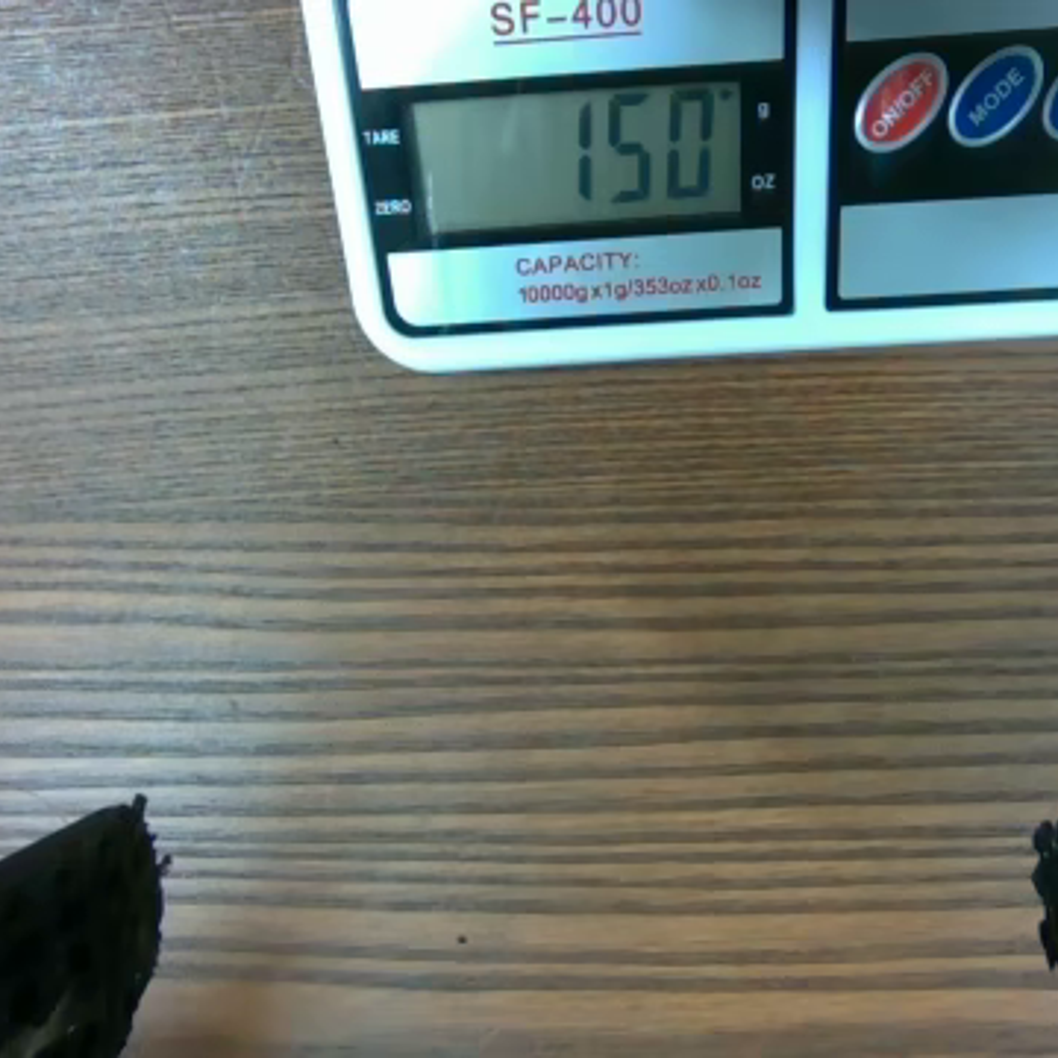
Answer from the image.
I'm curious how wide the display at column 551, row 160 is. Reply in plain English.
Answer: It's about 2.0 cm across.
Give me the depth of the scale at column 656, row 177. Reply in plain English.
Answer: The depth is 15.1 cm.
How long is the display at column 551, row 160 from one end to the other? Reply in plain English.
Answer: I'd guess 5.0 cm.
